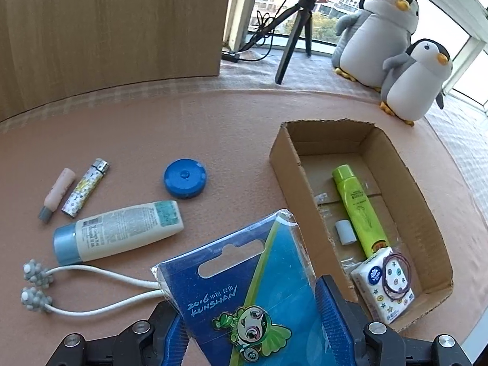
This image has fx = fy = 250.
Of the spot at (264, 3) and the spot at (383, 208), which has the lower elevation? spot at (383, 208)
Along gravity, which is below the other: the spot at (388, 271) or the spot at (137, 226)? spot at (137, 226)
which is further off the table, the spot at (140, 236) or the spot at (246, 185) spot at (140, 236)
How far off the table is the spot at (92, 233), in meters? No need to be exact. 0.03
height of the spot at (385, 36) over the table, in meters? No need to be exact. 0.15
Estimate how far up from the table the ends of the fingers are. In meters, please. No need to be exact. 0.12
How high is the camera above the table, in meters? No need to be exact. 0.25
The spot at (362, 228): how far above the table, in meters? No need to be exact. 0.02
